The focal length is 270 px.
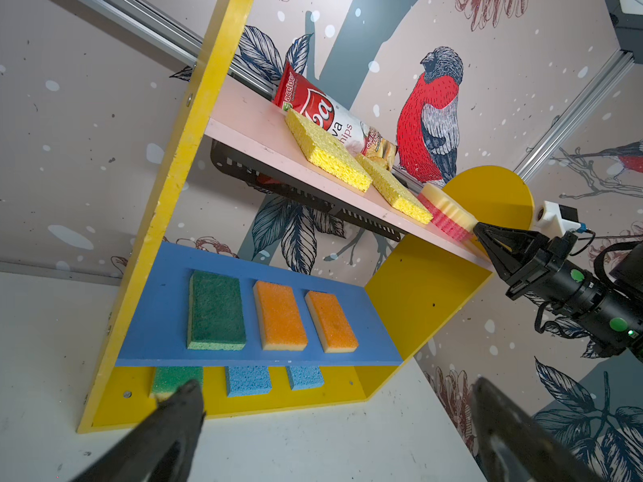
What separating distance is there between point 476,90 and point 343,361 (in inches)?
24.46

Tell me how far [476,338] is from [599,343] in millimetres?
516

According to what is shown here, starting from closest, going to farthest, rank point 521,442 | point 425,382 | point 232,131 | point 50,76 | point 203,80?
point 521,442 → point 203,80 → point 232,131 → point 50,76 → point 425,382

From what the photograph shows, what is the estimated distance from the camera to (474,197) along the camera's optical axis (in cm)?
52.6

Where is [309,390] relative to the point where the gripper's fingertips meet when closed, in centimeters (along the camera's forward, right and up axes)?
(46.4, -2.7, -23.4)

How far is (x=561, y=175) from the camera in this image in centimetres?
70.3

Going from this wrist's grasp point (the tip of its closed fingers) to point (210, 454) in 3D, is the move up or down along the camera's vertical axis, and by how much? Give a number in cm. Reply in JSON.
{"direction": "down", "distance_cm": 24.0}

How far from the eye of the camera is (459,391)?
2.640 ft

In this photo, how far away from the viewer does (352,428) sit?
1.838 ft

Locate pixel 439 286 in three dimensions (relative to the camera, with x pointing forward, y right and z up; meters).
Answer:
(0.540, 0.241, -0.086)

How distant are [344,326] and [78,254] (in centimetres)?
50.0

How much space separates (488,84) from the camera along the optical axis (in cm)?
59.7

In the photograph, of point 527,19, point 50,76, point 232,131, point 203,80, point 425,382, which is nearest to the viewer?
point 203,80

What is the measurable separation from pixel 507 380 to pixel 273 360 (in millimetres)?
676

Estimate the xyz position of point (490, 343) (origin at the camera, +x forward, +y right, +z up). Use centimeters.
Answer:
(76.2, 48.9, -27.5)

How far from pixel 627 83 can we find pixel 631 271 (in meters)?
0.660

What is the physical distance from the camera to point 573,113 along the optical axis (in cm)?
69.2

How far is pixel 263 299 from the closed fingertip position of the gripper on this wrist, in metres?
0.374

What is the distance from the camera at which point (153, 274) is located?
404mm

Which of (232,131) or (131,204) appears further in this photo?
(131,204)

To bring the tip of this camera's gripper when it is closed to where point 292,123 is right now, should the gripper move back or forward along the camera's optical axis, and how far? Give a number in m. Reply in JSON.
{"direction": "forward", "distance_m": 0.216}

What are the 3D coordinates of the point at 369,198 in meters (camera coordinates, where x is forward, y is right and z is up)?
(0.286, 0.051, 0.043)

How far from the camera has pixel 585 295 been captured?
12.25 inches

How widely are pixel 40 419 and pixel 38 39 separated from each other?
43.3 centimetres

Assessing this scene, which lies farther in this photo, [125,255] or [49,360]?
[125,255]

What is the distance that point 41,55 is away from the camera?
35.6 centimetres

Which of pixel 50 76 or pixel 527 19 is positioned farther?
pixel 527 19
